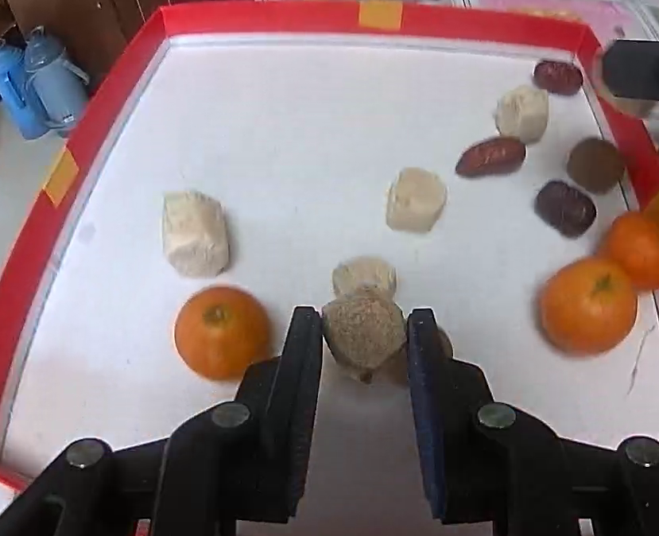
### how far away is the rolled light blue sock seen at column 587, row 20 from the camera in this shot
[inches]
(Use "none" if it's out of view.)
none

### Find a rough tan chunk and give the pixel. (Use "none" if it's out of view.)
column 363, row 331

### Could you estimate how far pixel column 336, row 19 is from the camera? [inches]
Approx. 10 inches.

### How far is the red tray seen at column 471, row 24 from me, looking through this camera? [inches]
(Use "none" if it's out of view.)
Approx. 9 inches.

